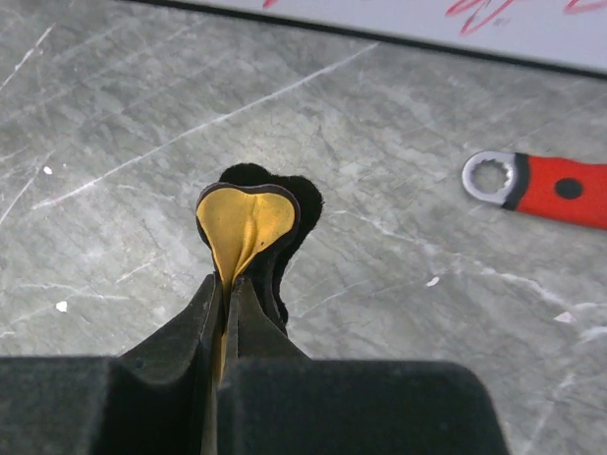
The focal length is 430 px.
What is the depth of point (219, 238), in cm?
13.6
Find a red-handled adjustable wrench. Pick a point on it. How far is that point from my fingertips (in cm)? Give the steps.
Where the fingertips would meet: pixel (228, 287), depth ≈ 14.9 cm
Red-handled adjustable wrench: pixel (594, 196), depth ≈ 23.2 cm
Forward = object depth - fingertip depth = 23.2 - 14.9 = 8.3 cm
Right of the fingertips ≈ 19.8 cm
Down from the fingertips ≈ -3.9 cm
Total distance = √(forward² + right² + down²) = √(8.3² + 19.8² + (-3.9)²) = 21.8 cm
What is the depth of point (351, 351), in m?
0.273
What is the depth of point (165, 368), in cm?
7.2
